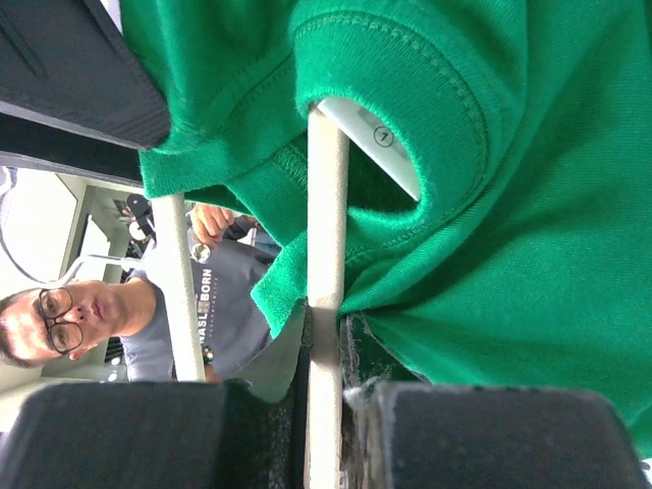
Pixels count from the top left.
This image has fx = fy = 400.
Let me know the depth of the point at (x=421, y=366).
=> Depth: 13.1 cm.
Let me know the depth of the point at (x=600, y=379).
=> Depth: 12.4 cm.
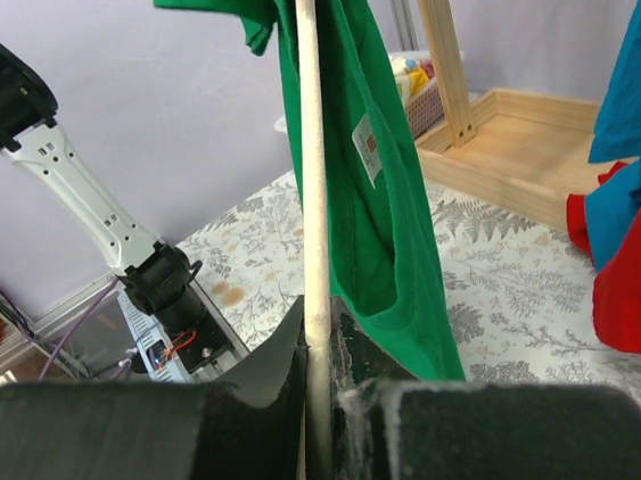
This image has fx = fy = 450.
Let me know the depth of the point at (x=603, y=477).
=> Depth: 3.0 cm.
Let me know the depth of the point at (x=55, y=150).
=> Depth: 50.0 cm.
